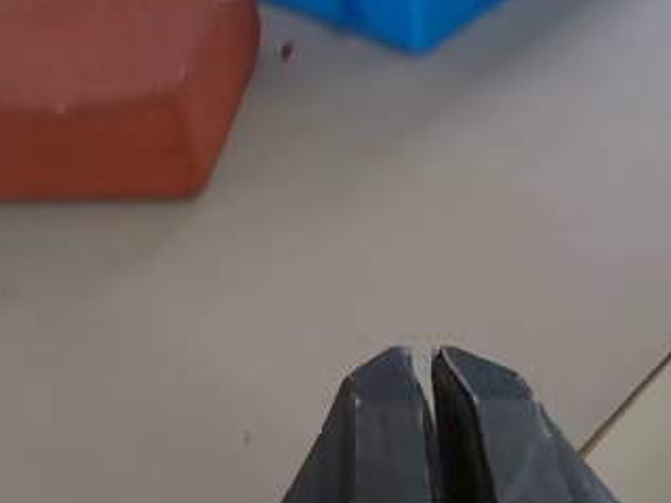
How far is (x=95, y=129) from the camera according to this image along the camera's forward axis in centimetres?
29.5

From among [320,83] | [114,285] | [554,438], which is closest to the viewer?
[554,438]

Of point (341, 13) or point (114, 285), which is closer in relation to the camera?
point (114, 285)

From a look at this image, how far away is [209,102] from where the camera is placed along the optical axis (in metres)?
0.311

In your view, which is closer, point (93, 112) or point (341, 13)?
point (93, 112)

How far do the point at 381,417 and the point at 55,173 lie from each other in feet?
0.851

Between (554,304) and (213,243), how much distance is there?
0.118m

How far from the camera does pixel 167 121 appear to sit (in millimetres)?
291

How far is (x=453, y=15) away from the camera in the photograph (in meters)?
0.373

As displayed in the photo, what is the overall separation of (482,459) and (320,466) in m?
0.014

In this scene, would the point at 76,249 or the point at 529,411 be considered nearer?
the point at 529,411

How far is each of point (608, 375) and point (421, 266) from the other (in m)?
0.071

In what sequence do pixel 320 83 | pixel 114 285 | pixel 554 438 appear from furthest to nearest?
pixel 320 83 > pixel 114 285 > pixel 554 438

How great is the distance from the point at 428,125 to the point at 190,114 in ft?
0.310

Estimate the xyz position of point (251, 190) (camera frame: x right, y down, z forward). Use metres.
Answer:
(-0.031, -0.022, 0.314)

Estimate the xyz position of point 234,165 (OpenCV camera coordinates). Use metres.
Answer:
(-0.039, -0.033, 0.327)

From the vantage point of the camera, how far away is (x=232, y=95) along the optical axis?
1.106ft

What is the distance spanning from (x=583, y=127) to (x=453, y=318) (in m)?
0.113

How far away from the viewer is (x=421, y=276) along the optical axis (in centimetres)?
26.7

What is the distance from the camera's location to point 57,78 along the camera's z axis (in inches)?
11.73

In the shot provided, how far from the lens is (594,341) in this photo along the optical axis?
23.9 centimetres

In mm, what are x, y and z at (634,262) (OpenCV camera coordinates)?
(94, 3, 261)

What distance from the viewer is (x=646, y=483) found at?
202mm
